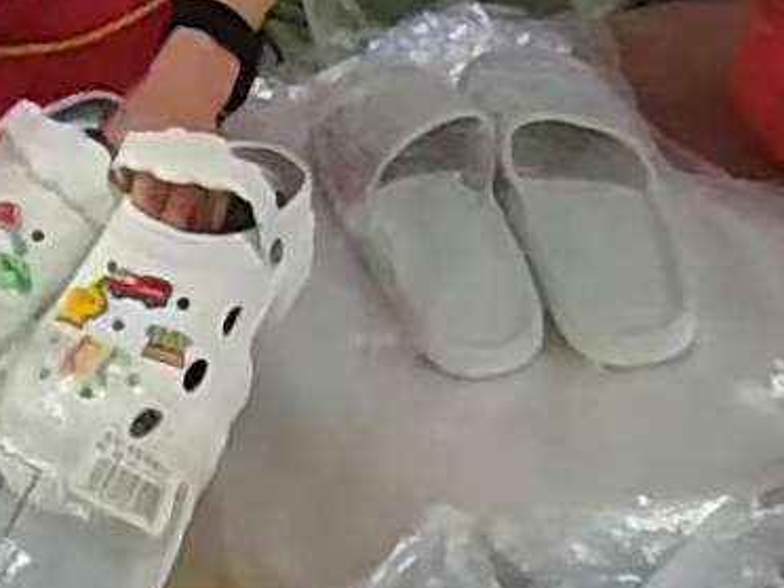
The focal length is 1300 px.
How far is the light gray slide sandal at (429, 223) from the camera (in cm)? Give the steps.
Endpoints: (384, 65), (472, 380)
Physical span ≈ 22.2 cm
Apparent span = √((472 − 384)² + (380 − 65)²) = 327 px
Distance from the camera = focal length × physical span / apparent span = 1300 × 22.2 / 327 = 88.3 cm
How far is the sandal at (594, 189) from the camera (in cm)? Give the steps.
Endpoints: (535, 50), (642, 367)
Physical span ≈ 23.0 cm
Apparent span = √((642 − 535)² + (367 − 50)²) = 335 px
Distance from the camera = focal length × physical span / apparent span = 1300 × 23.0 / 335 = 89.3 cm
